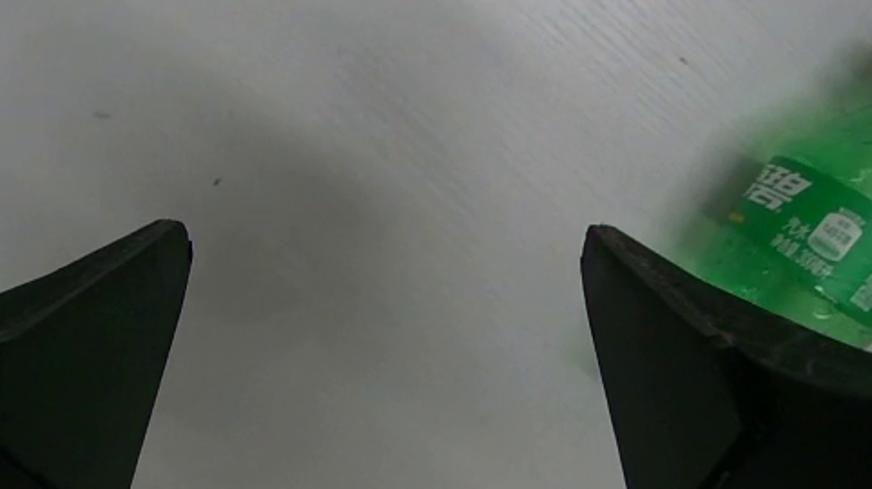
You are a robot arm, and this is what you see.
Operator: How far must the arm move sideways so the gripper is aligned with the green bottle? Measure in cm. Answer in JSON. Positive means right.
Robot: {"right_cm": 14.1}
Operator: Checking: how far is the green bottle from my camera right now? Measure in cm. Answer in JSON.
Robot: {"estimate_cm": 21.7}
